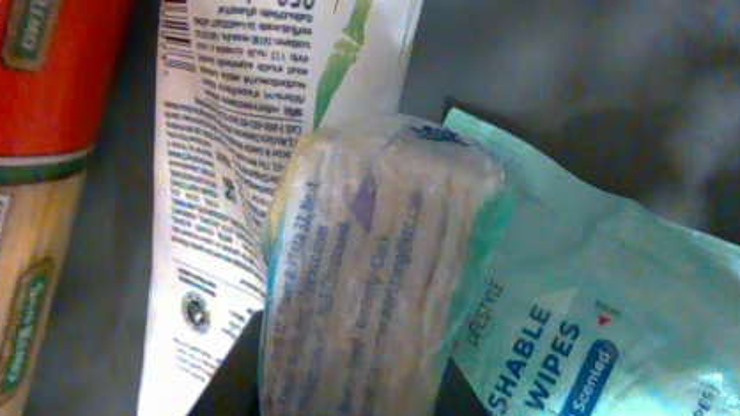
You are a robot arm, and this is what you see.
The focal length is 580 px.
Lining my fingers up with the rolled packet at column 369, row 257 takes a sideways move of 0.4 cm right.
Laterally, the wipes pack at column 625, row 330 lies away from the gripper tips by 5.0 cm right.
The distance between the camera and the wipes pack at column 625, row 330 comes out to 9.9 cm.
